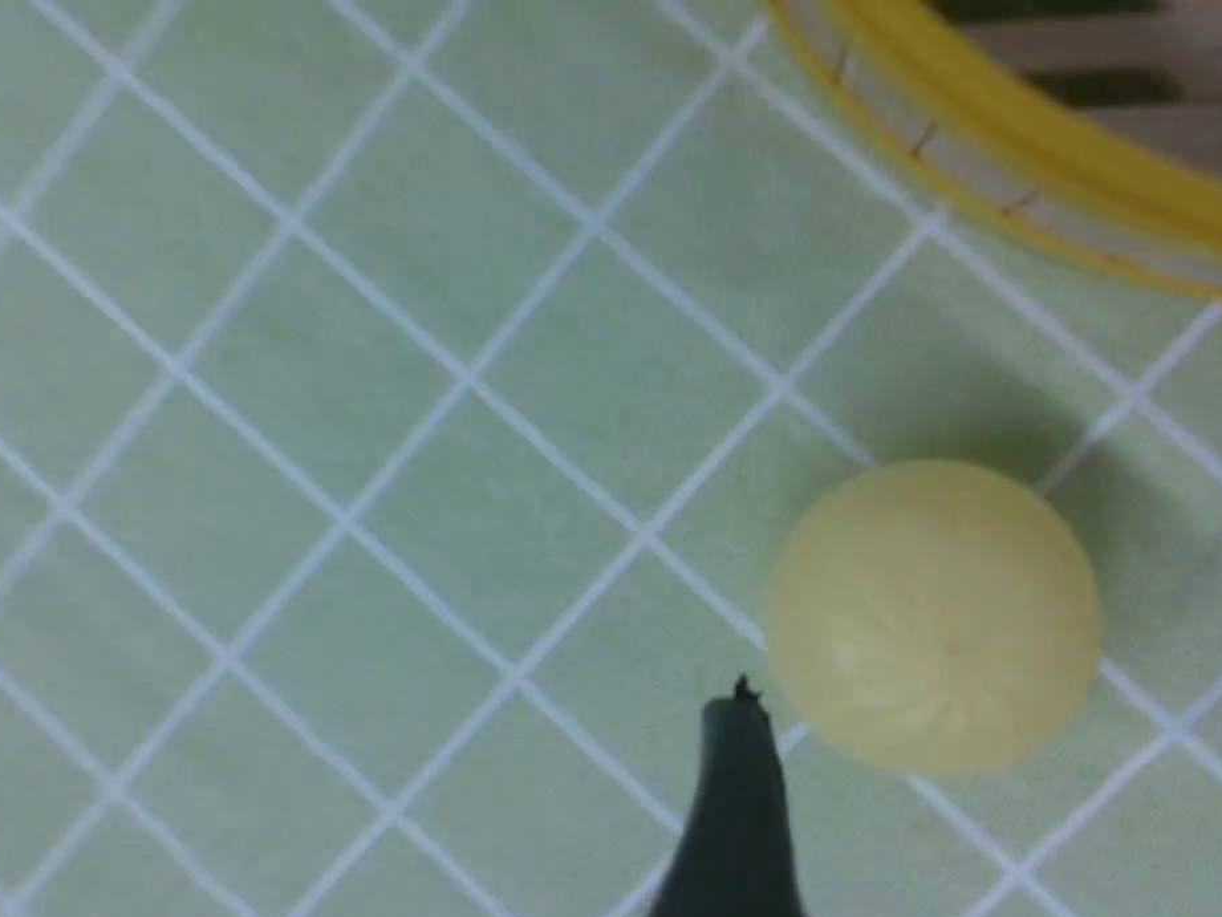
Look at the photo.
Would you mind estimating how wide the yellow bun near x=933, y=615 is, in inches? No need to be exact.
Roughly 2 inches

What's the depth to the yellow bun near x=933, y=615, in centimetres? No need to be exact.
Roughly 19 centimetres

